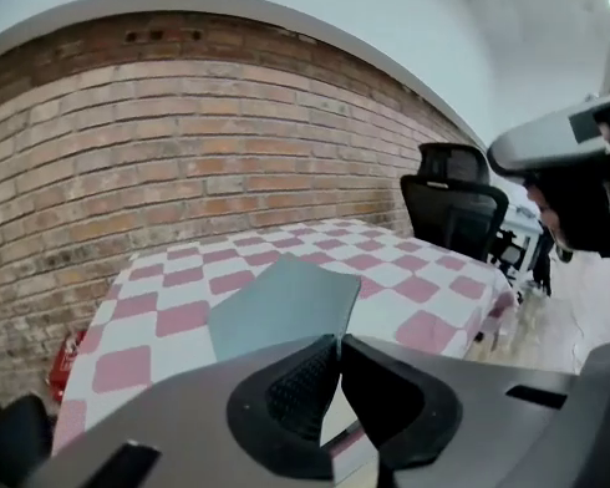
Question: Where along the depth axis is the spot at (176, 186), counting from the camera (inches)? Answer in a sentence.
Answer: In camera coordinates, the spot at (176, 186) has a depth of 18.7 inches.

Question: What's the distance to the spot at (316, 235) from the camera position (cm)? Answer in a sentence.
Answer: The z-distance from the camera to the spot at (316, 235) is 57.7 centimetres.

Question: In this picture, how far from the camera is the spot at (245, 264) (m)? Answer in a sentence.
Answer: The estimated depth of the spot at (245, 264) from the camera is 0.402 metres.

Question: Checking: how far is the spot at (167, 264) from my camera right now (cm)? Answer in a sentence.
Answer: The camera is separated from the spot at (167, 264) by 40.3 centimetres.

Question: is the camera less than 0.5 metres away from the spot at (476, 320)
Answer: Yes

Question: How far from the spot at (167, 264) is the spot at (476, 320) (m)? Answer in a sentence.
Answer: The 3D distance between the spot at (476, 320) and the spot at (167, 264) comes to 0.627 metres.

